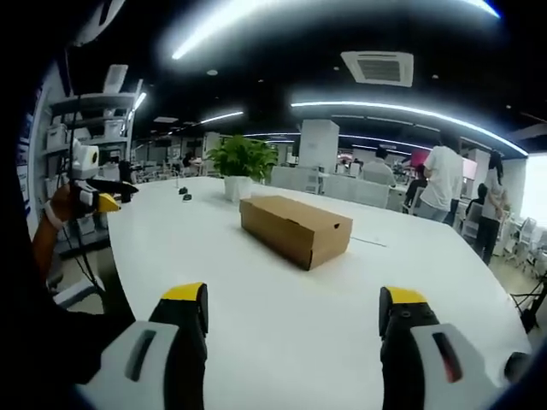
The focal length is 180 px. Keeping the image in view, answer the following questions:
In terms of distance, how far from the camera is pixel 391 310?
0.242 feet

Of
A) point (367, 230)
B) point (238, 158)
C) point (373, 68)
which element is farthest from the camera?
point (373, 68)

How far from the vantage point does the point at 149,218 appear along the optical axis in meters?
0.532

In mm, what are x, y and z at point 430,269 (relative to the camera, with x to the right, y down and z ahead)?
(396, 169, 358)

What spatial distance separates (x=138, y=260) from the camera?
0.291m

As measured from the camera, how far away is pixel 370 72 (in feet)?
6.040

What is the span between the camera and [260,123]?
5.400m

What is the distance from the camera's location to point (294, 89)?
125.93 inches

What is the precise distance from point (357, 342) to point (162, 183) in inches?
65.11

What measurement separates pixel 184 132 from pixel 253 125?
2.405 metres

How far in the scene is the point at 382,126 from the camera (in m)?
4.772

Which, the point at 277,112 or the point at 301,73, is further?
the point at 277,112

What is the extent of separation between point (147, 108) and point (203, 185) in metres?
4.378

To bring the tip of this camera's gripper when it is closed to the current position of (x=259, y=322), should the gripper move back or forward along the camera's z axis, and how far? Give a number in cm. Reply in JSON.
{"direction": "forward", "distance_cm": 9.5}

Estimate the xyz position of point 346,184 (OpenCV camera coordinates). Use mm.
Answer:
(418, -172, 1208)

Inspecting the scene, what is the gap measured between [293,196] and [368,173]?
190.8 centimetres

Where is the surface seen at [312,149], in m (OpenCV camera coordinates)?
(0.836, -1.961, 5.663)

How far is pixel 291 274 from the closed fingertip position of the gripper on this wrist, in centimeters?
23.8

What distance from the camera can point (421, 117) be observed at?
3.211m

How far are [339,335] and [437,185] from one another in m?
1.865

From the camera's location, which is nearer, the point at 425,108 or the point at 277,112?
the point at 425,108

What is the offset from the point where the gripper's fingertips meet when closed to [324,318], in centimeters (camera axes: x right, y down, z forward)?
(4.7, 11.6, 11.1)

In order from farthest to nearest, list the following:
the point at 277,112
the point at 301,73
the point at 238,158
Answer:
1. the point at 277,112
2. the point at 301,73
3. the point at 238,158

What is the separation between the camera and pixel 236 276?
12.77 inches

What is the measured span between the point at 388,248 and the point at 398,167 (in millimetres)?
5374

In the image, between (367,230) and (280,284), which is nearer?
(280,284)

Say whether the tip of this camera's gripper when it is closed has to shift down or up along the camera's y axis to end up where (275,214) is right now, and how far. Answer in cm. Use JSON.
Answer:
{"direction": "up", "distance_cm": 4.1}
